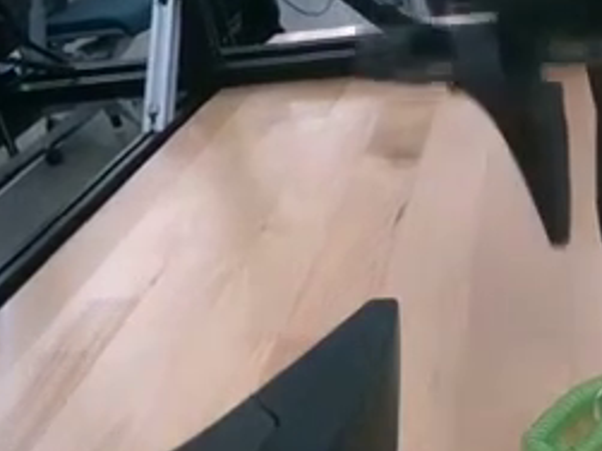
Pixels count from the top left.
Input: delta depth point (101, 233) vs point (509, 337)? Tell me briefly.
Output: 20.4 cm behind.
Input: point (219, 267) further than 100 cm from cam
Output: Nope.
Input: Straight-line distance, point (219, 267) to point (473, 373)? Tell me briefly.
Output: Close to 19.2 cm.
